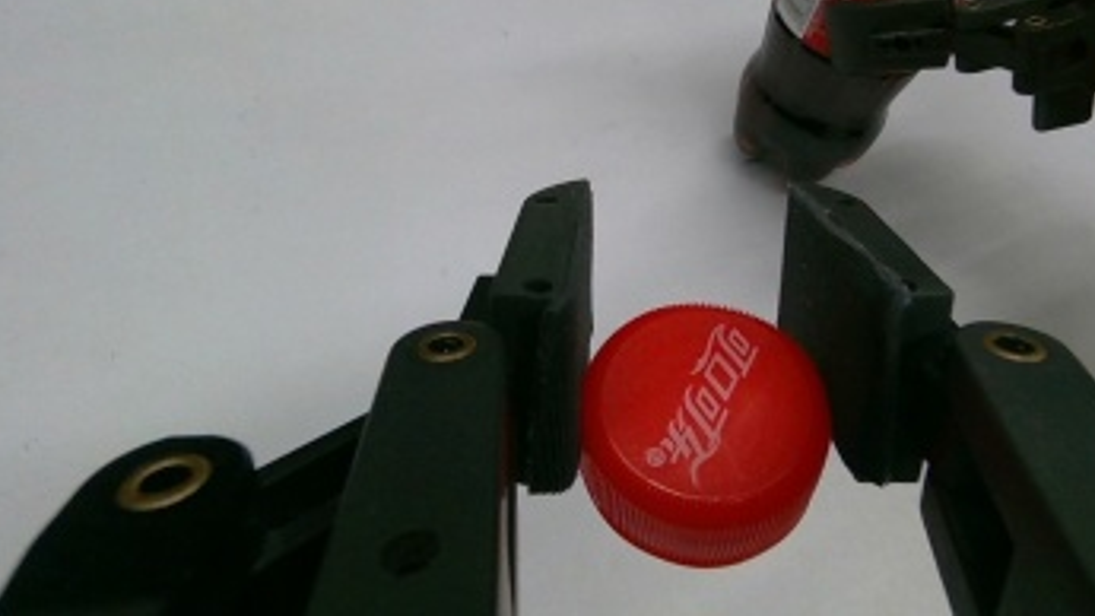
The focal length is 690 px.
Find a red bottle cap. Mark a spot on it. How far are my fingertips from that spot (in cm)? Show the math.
Where the fingertips would meet: at (702, 247), depth ≈ 11.2 cm
Red bottle cap: at (706, 430), depth ≈ 8.4 cm
Forward = object depth − fingertip depth = 8.4 − 11.2 = -2.8 cm
Right of the fingertips ≈ -0.2 cm
Down from the fingertips ≈ 2.2 cm
Straight-line distance = √(forward² + right² + down²) = √((-2.8)² + (-0.2)² + 2.2²) = 3.6 cm
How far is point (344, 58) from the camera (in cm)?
29.1
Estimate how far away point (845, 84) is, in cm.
25.7
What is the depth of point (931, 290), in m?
0.079
